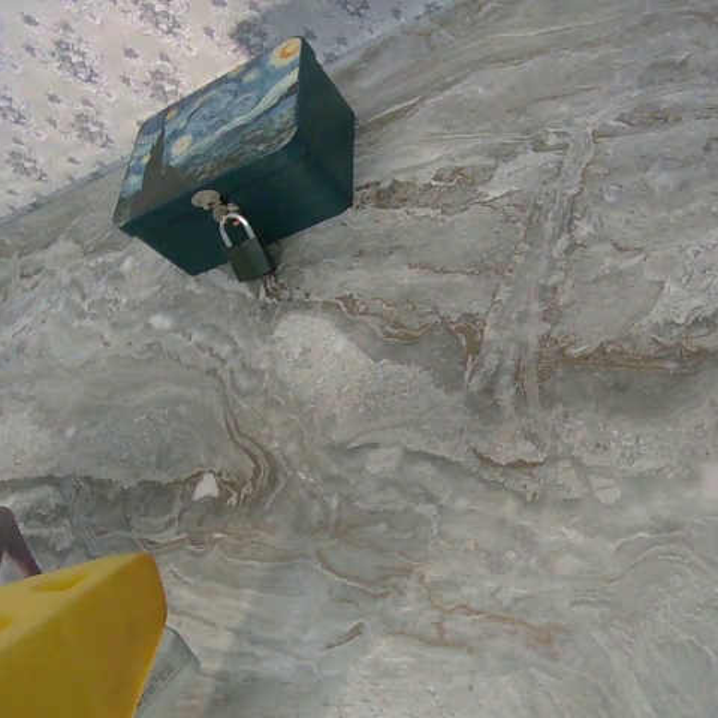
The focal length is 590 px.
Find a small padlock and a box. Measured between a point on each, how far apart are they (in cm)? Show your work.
Small padlock: at (246, 255), depth ≈ 44.0 cm
Box: at (241, 127), depth ≈ 42.2 cm
Gap across the image ≈ 9.0 cm
Depth gap = 44.0 − 42.2 = 1.8 cm
Distance = √(gap across the image² + depth gap²) = √(9.0² + 1.8²) = 9.2 cm
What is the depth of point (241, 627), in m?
0.321
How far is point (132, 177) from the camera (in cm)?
46.4
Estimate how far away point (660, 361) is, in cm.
28.7
